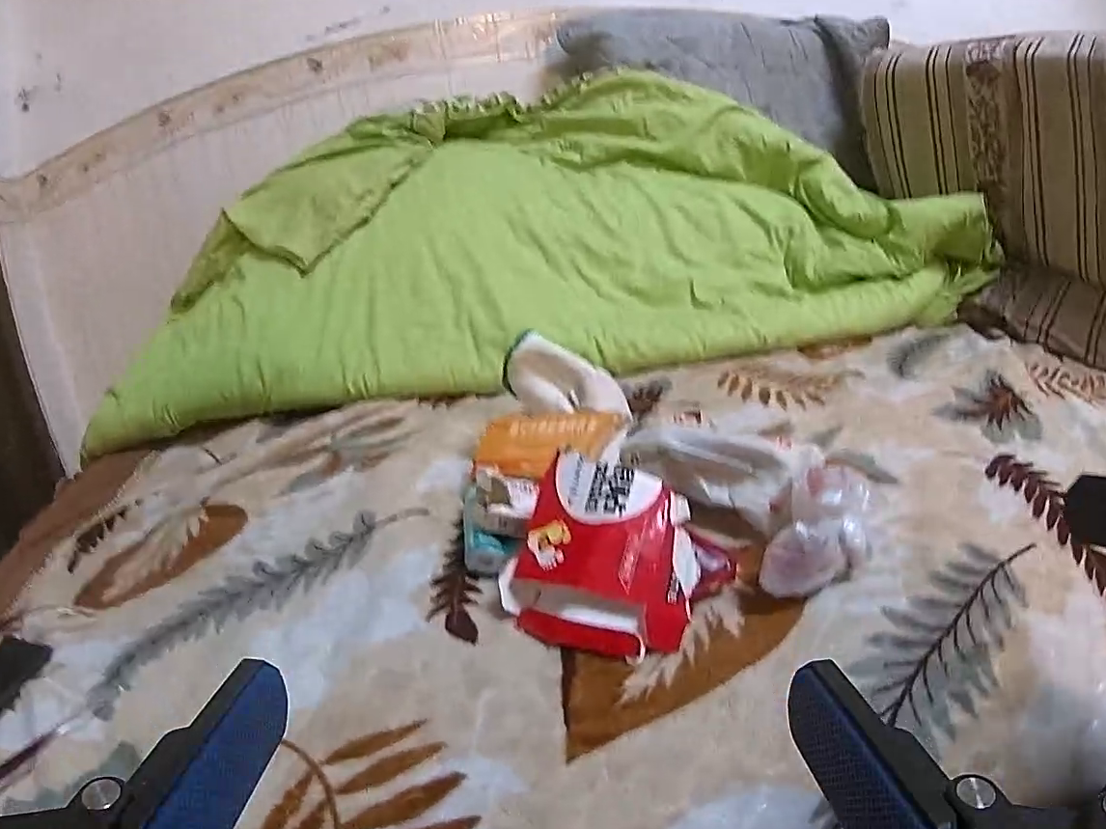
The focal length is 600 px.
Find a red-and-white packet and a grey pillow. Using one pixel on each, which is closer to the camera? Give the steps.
Red-and-white packet: at (603, 574), depth ~ 25.7 cm
Grey pillow: at (796, 73), depth ~ 81.0 cm
Compare the depths: 25.7 < 81.0
Answer: red-and-white packet
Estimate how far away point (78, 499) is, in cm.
50.7
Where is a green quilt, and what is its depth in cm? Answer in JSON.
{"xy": [636, 217], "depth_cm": 71.9}
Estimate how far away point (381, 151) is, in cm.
69.7
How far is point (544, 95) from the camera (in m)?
0.84
